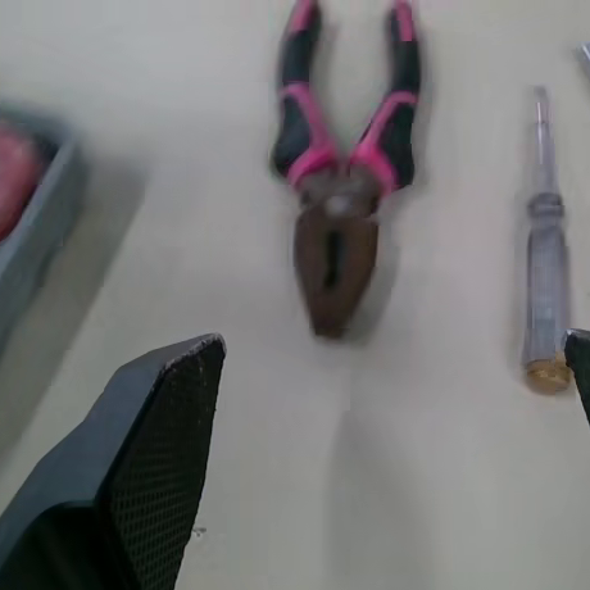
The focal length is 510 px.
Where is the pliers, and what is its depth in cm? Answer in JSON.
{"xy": [343, 191], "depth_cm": 16.1}
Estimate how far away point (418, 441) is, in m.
0.142
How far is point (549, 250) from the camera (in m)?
0.162
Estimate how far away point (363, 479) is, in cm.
13.7
